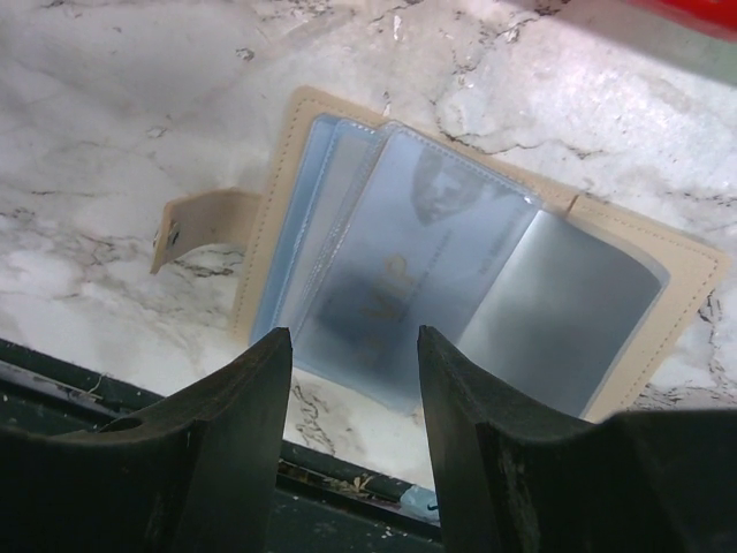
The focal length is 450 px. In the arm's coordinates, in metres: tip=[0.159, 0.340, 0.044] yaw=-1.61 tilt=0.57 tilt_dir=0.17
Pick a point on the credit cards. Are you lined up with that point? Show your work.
Credit cards: at (397, 282)
Where the gripper would land: (361, 316)
Error right in the picture ≈ 0.013 m
Error up in the picture ≈ 0.014 m
Picture right, in the arm's axes = (cos(yaw), sin(yaw)) = (cos(-1.61), sin(-1.61)) = (-0.039, -0.999)
Picture up, in the arm's axes = (-sin(yaw), cos(yaw)) = (0.999, -0.039)
Move = error right * picture right + error up * picture up = 0.013 * (-0.039, -0.999) + 0.014 * (0.999, -0.039) = (0.013, -0.014) m
New position = tip + move = (0.159, 0.340) + (0.013, -0.014) = (0.172, 0.326) m
Distance to move = sqrt(0.013^2 + (-0.014)^2) = 0.019 m
Lined up (within 0.02 m)? 0.019 < 0.02, so yes
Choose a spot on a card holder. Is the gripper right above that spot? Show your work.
Card holder: at (484, 277)
Where the gripper would land: (361, 316)
Error right in the picture ≈ 0.043 m
Error up in the picture ≈ 0.017 m
Picture right, in the arm's axes = (cos(yaw), sin(yaw)) = (cos(-1.61), sin(-1.61)) = (-0.039, -0.999)
Picture up, in the arm's axes = (-sin(yaw), cos(yaw)) = (0.999, -0.039)
Move = error right * picture right + error up * picture up = 0.043 * (-0.039, -0.999) + 0.017 * (0.999, -0.039) = (0.015, -0.044) m
New position = tip + move = (0.159, 0.340) + (0.015, -0.044) = (0.174, 0.296) m
Distance to move = sqrt(0.015^2 + (-0.044)^2) = 0.046 m
Lined up (within 0.02 m)? 0.046 >= 0.02, so no
